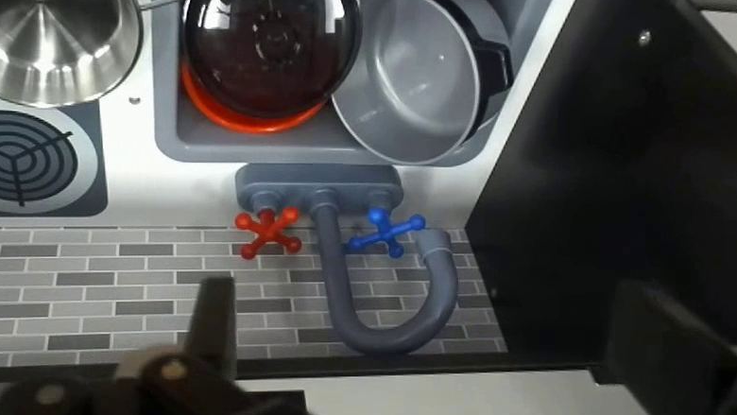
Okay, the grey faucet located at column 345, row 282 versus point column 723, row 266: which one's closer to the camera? point column 723, row 266
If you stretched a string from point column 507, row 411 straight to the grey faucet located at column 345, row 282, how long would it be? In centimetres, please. 15.1 centimetres
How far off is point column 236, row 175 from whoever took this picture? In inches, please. 20.5 inches
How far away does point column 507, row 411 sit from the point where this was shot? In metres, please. 0.364 metres
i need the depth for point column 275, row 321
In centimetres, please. 51.7 centimetres
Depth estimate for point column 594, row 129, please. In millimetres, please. 455 millimetres
